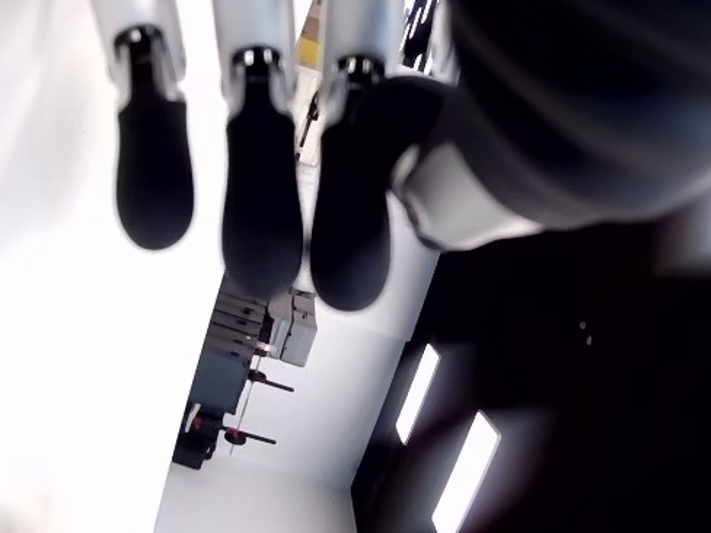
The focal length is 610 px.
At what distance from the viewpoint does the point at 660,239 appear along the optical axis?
2.673 metres

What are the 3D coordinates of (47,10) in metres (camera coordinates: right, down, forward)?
(-0.054, -0.045, 0.089)

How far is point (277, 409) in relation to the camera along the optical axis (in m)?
4.322

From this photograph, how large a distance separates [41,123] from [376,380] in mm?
4507

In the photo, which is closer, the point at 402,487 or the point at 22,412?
the point at 22,412

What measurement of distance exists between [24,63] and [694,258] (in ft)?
9.312

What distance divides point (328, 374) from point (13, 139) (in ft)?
14.366

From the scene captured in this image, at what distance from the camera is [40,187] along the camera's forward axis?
111 millimetres

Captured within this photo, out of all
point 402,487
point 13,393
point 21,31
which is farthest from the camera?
point 402,487

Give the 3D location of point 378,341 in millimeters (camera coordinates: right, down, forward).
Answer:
(168, 549, 4461)

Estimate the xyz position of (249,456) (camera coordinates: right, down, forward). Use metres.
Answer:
(-0.767, 1.406, 4.300)

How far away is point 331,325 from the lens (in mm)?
4327

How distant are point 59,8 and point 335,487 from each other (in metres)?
4.813

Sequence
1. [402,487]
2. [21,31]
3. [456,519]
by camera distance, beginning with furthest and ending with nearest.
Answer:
[402,487], [456,519], [21,31]

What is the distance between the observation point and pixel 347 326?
435.9 cm

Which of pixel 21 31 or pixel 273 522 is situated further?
pixel 273 522

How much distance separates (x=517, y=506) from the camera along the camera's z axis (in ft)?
10.017

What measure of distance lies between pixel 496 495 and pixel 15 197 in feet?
11.491

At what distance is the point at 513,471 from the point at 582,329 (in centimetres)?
87.2

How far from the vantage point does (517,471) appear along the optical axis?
3159 millimetres

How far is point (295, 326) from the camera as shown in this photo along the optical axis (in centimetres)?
344.4

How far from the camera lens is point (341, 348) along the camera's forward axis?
4.389m

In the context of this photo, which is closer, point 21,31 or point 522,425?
point 21,31
